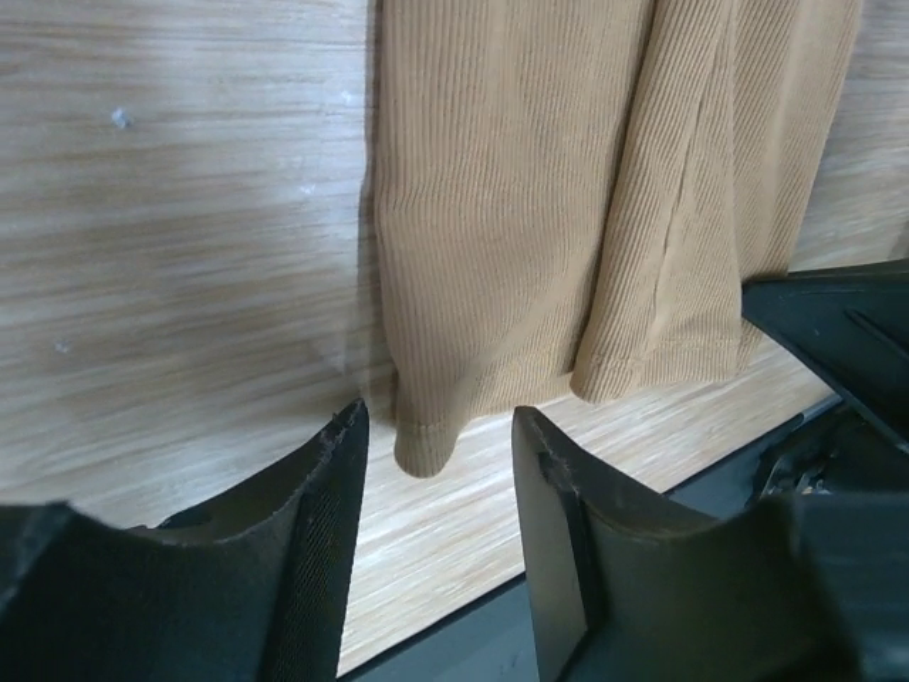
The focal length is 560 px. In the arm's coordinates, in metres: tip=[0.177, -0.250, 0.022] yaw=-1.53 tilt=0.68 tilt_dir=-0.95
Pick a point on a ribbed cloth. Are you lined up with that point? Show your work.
Ribbed cloth: at (594, 164)
Spot straight below the gripper: (440, 409)
Offset right in the picture ≈ 0.056 m
Offset up in the picture ≈ 0.057 m
Picture right, in the arm's axes = (cos(yaw), sin(yaw)) = (cos(-1.53), sin(-1.53)) = (0.041, -0.999)
Picture up, in the arm's axes = (-sin(yaw), cos(yaw)) = (0.999, 0.041)
Move = offset right · picture right + offset up · picture up = 0.056 · (0.041, -0.999) + 0.057 · (0.999, 0.041) = (0.059, -0.054) m
Goal = tip + move = (0.177, -0.250) + (0.059, -0.054) = (0.236, -0.304) m
Length of the move = √(0.059² + (-0.054)²) = 0.080 m
Lined up (within 0.02 m)? 0.080 ≥ 0.02, so no
